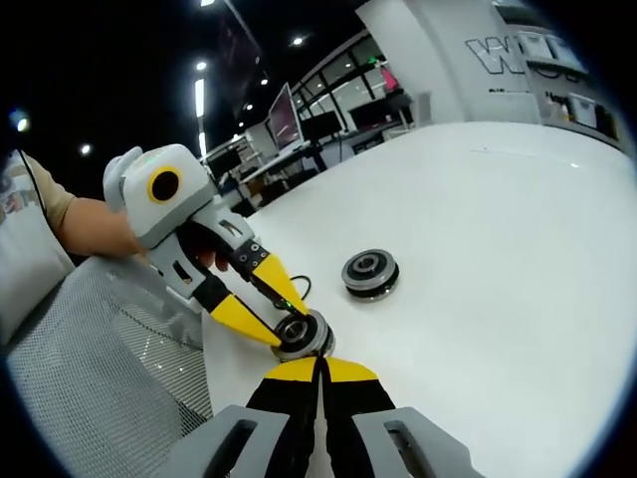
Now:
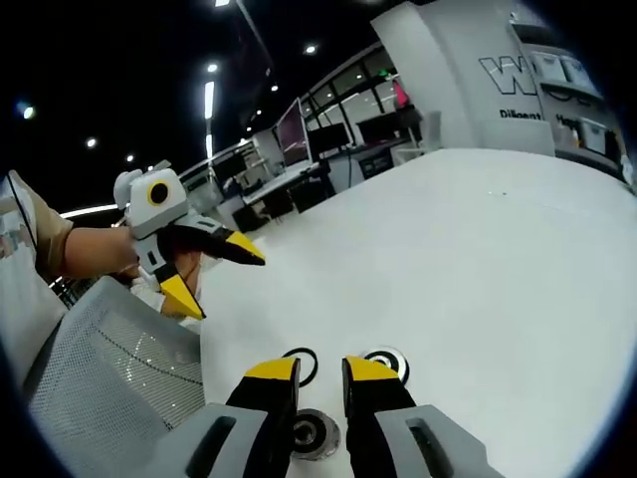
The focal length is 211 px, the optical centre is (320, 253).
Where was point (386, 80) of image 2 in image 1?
[375, 67]
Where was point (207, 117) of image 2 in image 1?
[199, 115]
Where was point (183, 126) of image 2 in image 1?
[176, 126]
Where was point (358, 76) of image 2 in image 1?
[347, 64]
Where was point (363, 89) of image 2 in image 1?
[353, 77]
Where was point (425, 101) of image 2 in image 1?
[414, 84]
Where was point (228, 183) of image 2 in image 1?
[224, 179]
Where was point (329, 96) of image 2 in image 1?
[320, 86]
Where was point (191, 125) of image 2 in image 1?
[183, 125]
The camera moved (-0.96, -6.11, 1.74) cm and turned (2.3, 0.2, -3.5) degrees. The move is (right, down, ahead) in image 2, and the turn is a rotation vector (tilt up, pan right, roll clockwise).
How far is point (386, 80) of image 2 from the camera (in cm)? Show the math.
In image 1: (375, 67)
Lens distortion: too large to triangulate
Depth by eye ~ 222.8 cm
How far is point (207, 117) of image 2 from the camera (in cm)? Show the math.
In image 1: (199, 115)
Lens distortion: too large to triangulate
Depth by eye ~ 235.1 cm
